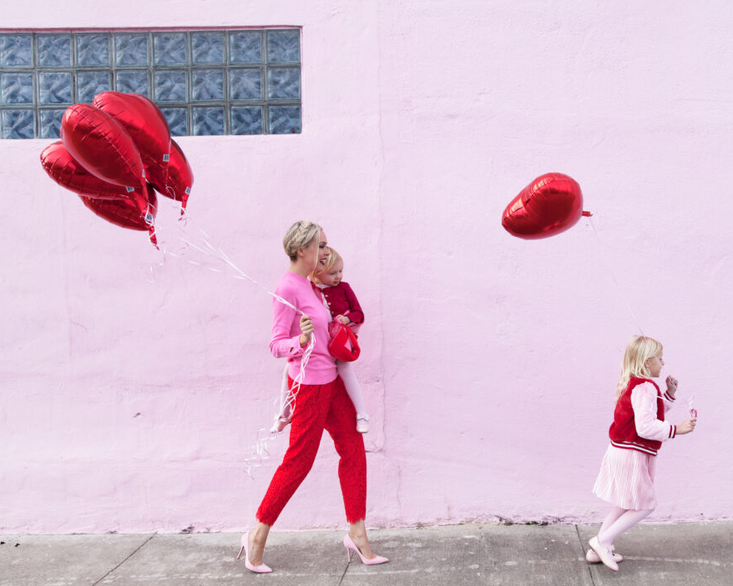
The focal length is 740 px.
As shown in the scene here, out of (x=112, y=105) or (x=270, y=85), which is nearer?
(x=112, y=105)

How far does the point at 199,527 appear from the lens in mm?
4395

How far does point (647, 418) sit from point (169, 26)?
11.3ft

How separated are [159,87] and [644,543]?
3824 millimetres

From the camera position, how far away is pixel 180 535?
4.37 meters

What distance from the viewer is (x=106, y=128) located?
312 cm

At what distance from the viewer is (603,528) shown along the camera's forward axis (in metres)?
3.65

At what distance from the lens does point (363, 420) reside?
3815mm

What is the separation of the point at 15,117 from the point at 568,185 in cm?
335

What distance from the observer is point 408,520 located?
4.32 meters

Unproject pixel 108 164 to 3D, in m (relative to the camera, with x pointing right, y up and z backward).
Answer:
(-1.09, 0.54, -3.16)

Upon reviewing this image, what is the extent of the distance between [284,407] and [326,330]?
0.45 meters

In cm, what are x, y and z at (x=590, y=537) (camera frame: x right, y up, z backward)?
(124, -135, -402)

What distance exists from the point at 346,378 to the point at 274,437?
2.64 feet

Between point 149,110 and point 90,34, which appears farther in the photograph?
point 90,34

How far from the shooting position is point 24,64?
458 cm

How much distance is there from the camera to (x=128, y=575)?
3829mm

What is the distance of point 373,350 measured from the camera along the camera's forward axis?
169 inches

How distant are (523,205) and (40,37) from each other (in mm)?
3128

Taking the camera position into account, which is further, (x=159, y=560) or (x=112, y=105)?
(x=159, y=560)

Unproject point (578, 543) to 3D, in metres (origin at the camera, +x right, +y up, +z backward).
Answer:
(1.14, -1.35, -3.93)
